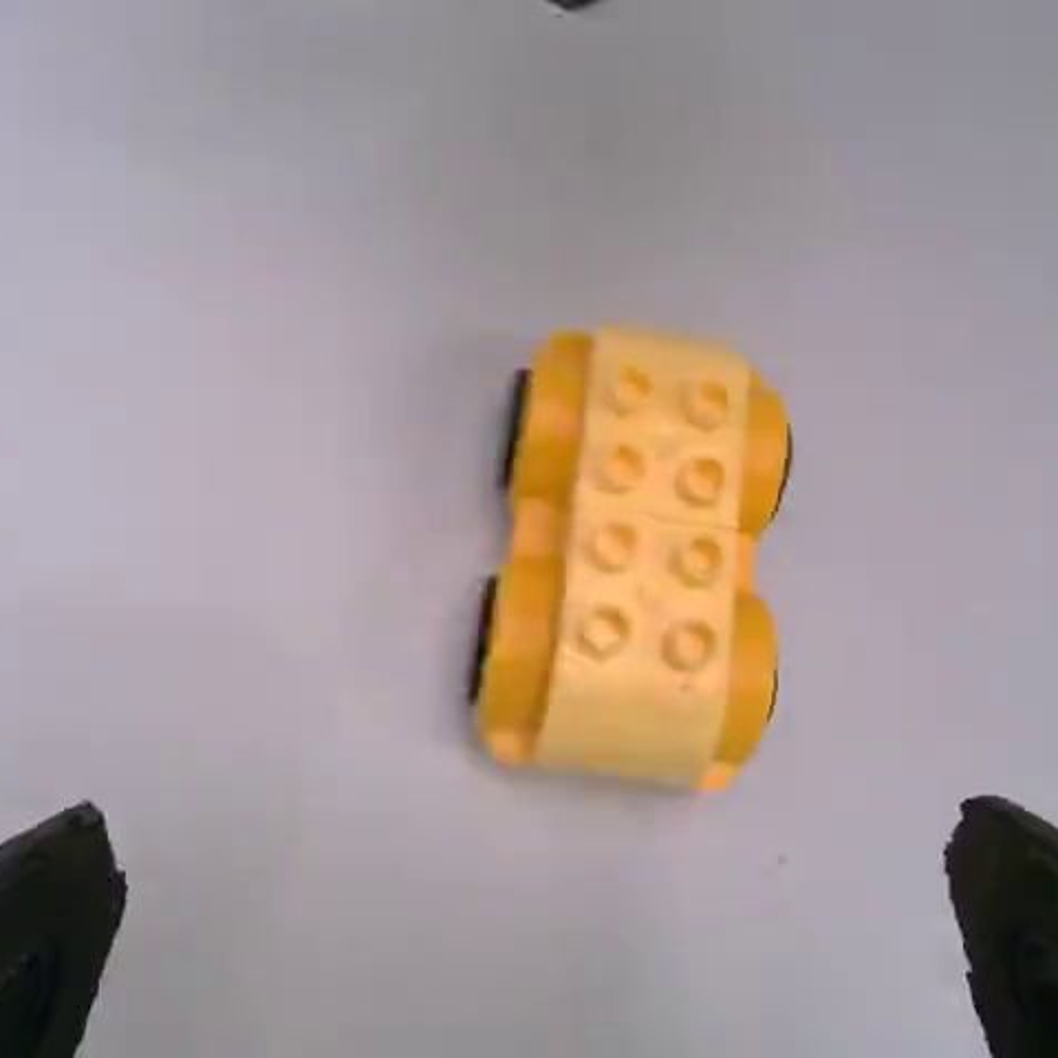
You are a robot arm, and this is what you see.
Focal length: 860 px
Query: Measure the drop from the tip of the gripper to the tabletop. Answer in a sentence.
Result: The drop is 83 millimetres.
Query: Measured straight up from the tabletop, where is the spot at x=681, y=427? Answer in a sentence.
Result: Its height is 41 millimetres.
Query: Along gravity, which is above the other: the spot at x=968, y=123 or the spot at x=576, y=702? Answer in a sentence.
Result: The spot at x=576, y=702 is higher.
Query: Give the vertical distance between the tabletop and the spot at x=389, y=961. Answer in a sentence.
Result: Its height is 0 millimetres.
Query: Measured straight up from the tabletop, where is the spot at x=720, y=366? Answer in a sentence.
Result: Its height is 40 millimetres.
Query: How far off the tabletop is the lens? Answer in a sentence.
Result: It's 183 millimetres up.
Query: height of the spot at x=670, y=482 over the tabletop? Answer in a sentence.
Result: It's 40 millimetres up.
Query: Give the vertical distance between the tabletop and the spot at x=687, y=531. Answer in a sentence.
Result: Its height is 39 millimetres.
